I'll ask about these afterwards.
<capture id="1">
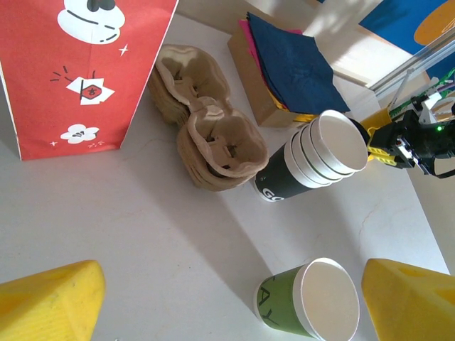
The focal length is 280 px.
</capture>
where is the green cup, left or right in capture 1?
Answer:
right
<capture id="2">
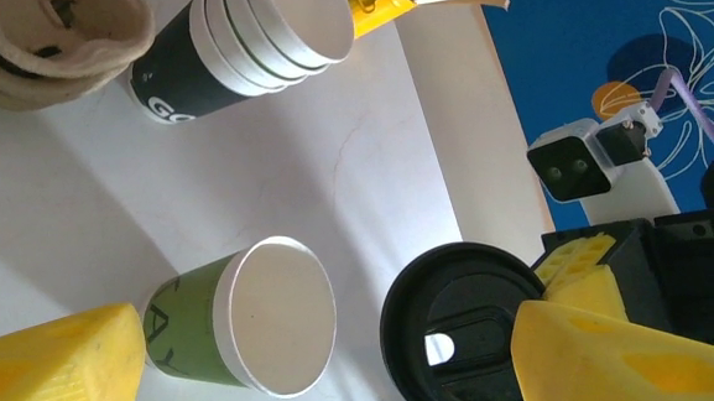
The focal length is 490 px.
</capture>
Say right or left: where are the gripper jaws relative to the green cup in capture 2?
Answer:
right
